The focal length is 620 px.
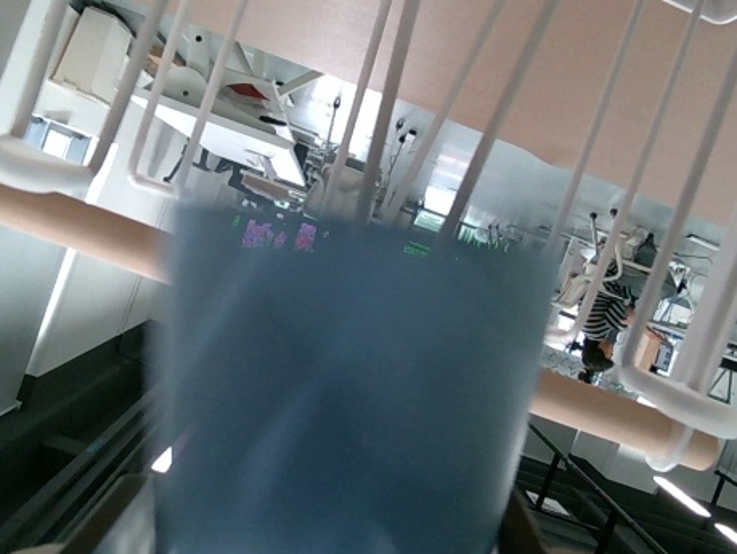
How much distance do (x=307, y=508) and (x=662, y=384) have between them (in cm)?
8.4

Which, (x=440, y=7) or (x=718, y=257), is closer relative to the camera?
(x=718, y=257)

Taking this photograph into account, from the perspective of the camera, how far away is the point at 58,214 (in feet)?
0.535

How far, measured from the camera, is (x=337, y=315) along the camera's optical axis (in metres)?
0.103

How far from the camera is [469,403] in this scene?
0.351 ft

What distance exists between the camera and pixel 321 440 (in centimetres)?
10.7

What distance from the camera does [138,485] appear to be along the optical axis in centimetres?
14.4

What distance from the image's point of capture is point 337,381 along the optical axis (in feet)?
0.343

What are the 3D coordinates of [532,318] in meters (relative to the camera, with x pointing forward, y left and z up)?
(0.107, -0.028, -0.007)

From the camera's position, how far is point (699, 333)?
5.95 inches

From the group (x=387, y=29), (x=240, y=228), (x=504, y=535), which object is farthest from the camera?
(x=387, y=29)

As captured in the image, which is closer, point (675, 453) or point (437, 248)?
point (437, 248)

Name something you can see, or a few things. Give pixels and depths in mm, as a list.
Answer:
- wooden dowel (34,207): 162 mm

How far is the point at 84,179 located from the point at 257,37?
42.1 centimetres

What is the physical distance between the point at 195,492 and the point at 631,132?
1.362 ft

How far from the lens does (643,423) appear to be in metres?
0.181

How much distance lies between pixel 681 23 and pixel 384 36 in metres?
0.202

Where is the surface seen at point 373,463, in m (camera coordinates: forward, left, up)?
(0.107, -0.001, -0.032)
